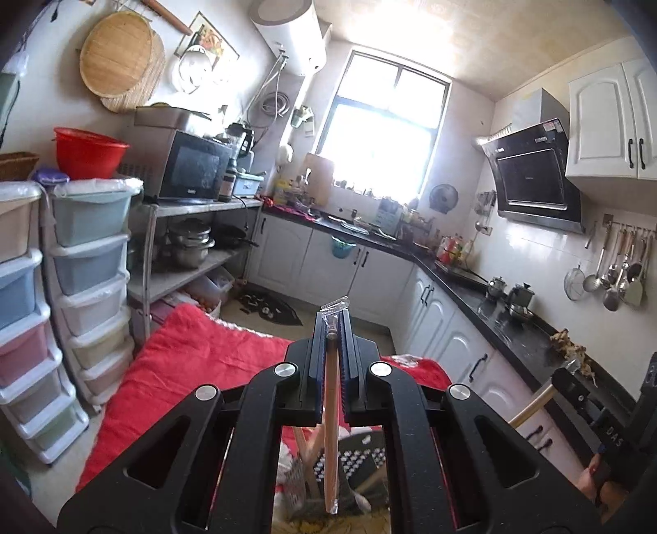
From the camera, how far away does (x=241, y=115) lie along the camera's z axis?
1.62 metres

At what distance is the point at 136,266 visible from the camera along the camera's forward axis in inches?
36.92

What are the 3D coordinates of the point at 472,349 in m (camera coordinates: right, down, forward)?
(0.574, 0.348, 0.851)

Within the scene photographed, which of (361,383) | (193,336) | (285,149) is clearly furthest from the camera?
(285,149)

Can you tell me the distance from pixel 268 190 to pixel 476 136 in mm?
2191

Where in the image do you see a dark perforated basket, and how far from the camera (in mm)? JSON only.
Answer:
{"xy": [361, 456], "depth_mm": 275}

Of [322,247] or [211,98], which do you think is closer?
[211,98]

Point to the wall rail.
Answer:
(631, 226)

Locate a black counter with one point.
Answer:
[513, 324]

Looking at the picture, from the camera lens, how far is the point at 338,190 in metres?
2.36

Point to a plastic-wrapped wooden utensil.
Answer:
[331, 394]

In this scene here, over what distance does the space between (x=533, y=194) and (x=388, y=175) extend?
56.93 inches

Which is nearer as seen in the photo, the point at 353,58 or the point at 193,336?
the point at 193,336

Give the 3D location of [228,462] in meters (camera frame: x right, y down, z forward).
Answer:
(-0.023, 0.047, 0.042)

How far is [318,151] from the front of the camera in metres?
2.33

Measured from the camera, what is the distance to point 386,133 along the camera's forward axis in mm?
2263

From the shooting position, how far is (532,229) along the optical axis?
125.9cm

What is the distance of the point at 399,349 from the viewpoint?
162.5 cm

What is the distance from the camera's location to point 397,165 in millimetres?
2318

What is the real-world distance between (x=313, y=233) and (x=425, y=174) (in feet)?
4.38

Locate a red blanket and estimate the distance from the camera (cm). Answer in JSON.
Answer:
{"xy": [197, 348], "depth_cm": 48.7}

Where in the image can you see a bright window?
(382, 135)

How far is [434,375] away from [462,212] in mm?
2054
